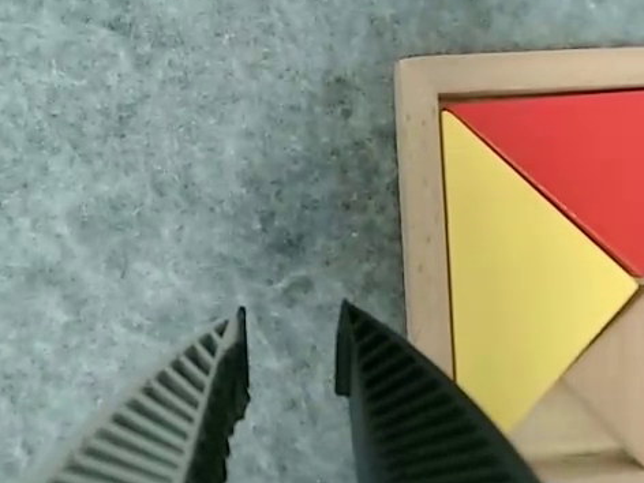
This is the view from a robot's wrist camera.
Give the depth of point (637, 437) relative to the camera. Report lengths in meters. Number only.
0.168
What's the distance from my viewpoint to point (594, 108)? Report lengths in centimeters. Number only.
16.3
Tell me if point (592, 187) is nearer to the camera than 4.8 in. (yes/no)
No.
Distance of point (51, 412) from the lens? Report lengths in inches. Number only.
6.5
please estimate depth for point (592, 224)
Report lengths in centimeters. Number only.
16.2
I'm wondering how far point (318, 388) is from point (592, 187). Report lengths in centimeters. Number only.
9.0
